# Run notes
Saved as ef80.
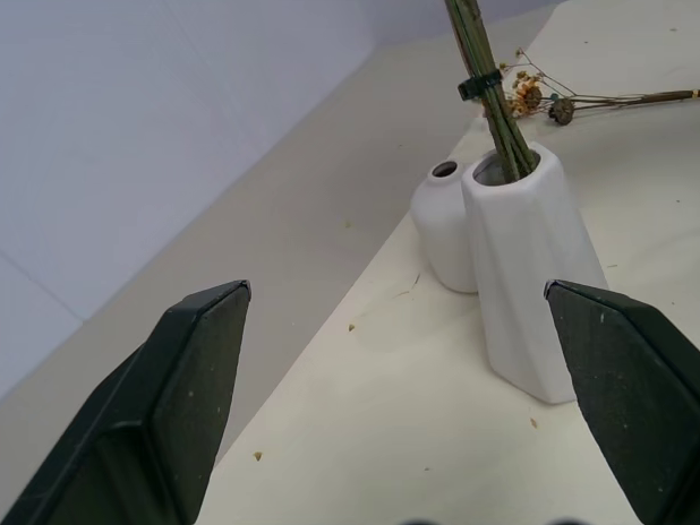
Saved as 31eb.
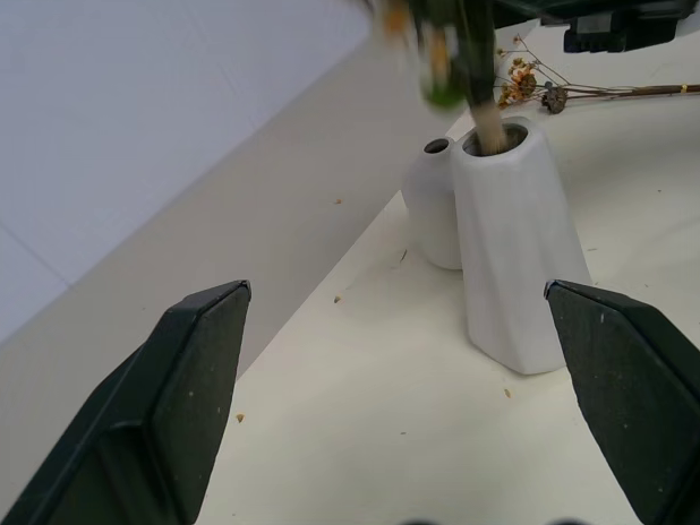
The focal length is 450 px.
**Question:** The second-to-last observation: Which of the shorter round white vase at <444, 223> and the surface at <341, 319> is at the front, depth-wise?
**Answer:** the shorter round white vase at <444, 223>

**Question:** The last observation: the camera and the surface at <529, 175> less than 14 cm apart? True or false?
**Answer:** false

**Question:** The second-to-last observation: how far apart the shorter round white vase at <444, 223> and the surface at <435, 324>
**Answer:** 7.4 cm

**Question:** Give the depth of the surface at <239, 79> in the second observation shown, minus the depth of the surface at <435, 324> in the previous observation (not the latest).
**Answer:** 44.1 cm

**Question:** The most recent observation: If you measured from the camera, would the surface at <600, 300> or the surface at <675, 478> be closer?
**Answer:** the surface at <675, 478>

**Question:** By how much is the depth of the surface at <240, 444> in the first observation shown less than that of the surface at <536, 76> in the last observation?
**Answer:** 19.5 cm

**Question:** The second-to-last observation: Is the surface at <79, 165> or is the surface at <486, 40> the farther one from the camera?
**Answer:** the surface at <79, 165>

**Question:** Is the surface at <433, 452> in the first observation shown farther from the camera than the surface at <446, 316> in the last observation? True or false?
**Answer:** false

